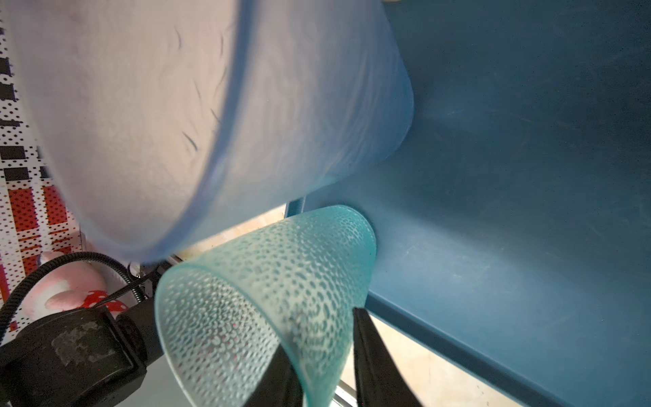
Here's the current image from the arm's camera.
Q: Need depth of pixel 539,104 from the camera. No need to be exact. Write numbers in words.
A: One hundred nineteen millimetres
Q: Calculate the distance from pixel 374,181 to pixel 429,355. No need to be exact. Write numbers in words.
A: One hundred twenty-nine millimetres
Q: Under 240 millimetres from the camera, pixel 574,27? Return a boolean.
A: True
Q: Can you tell me which is farther away, pixel 429,355 or pixel 492,241?
A: Pixel 429,355
